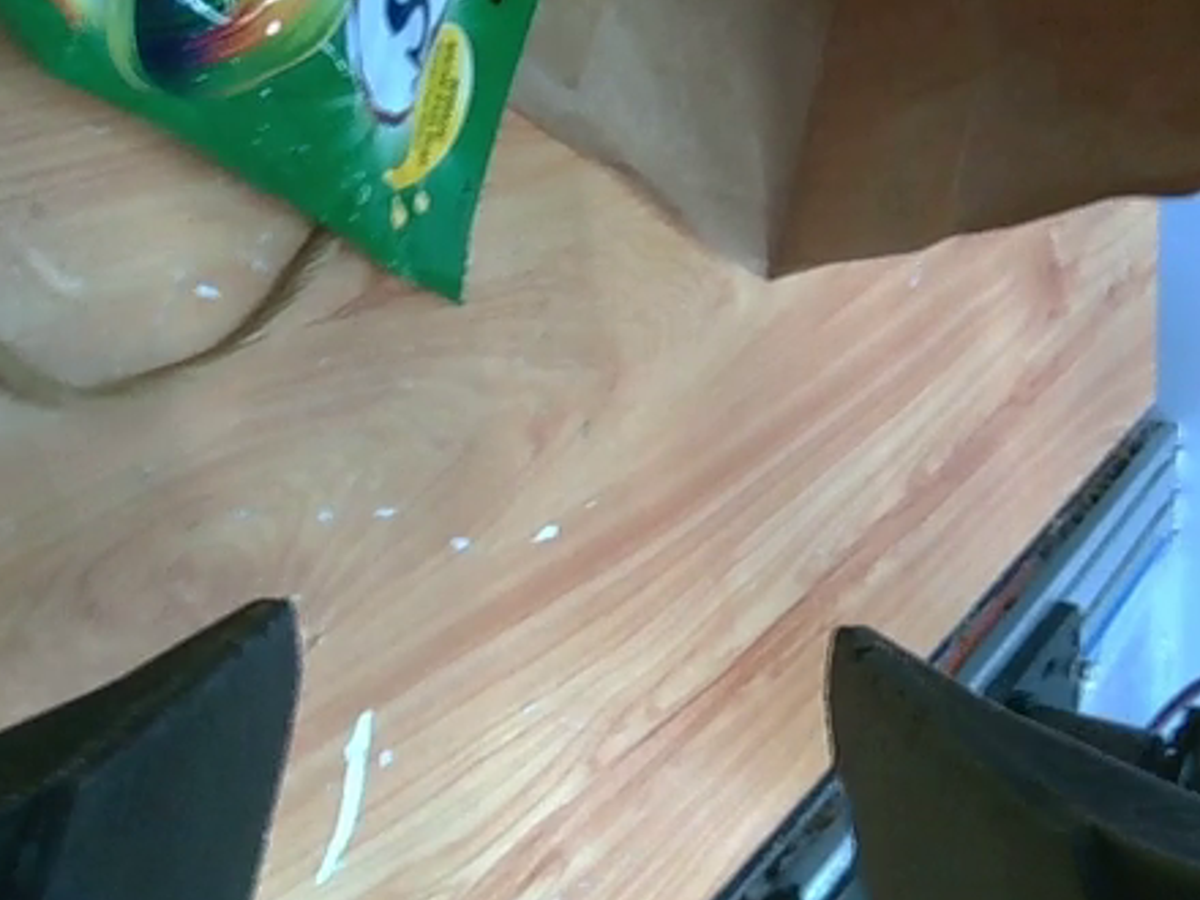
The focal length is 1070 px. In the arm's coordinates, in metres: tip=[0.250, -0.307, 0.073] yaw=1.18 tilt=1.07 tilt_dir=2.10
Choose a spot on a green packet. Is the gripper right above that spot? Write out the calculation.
Green packet: pixel (312, 4)
Going straight down, the gripper lands at: (296, 575)
Gap right in the picture ≈ -0.021 m
Gap up in the picture ≈ 0.087 m
Picture right, in the arm's axes = (cos(yaw), sin(yaw)) = (cos(1.18), sin(1.18)) = (0.381, 0.925)
Picture up, in the arm's axes = (-sin(yaw), cos(yaw)) = (-0.925, 0.381)
Move = gap right · picture right + gap up · picture up = -0.021 · (0.381, 0.925) + 0.087 · (-0.925, 0.381) = (-0.088, 0.014) m
Goal = tip + move = (0.250, -0.307) + (-0.088, 0.014) = (0.162, -0.293) m
Length of the move = √((-0.088)² + 0.014²) = 0.089 m
Lined up (within 0.02 m)? 0.089 ≥ 0.02, so no
